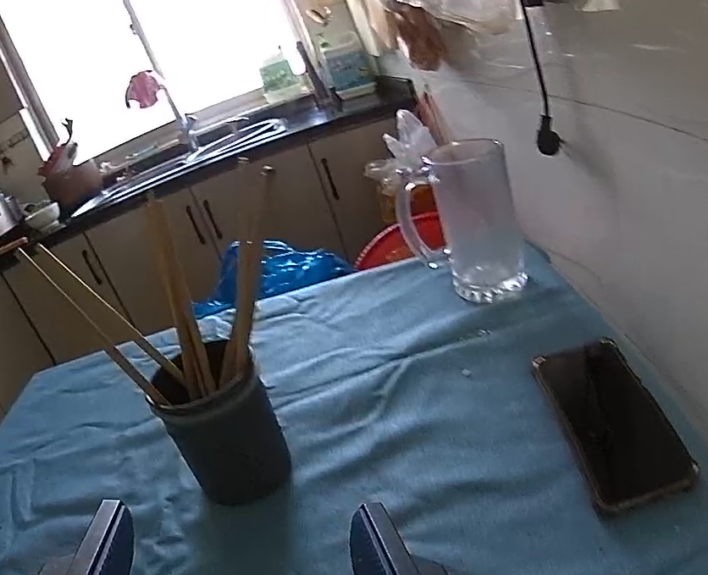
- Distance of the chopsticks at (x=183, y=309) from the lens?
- Approximately 37.2 cm
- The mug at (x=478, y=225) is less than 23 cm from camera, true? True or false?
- False
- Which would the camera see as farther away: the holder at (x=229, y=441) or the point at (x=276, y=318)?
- The point at (x=276, y=318)
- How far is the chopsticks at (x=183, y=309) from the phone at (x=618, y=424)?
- Approximately 33.0 cm
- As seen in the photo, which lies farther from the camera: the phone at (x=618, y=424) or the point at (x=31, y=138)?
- The point at (x=31, y=138)
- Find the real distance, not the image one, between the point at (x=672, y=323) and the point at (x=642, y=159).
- Approximately 18.1 cm
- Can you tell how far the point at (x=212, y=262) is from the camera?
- Approximately 156.2 cm
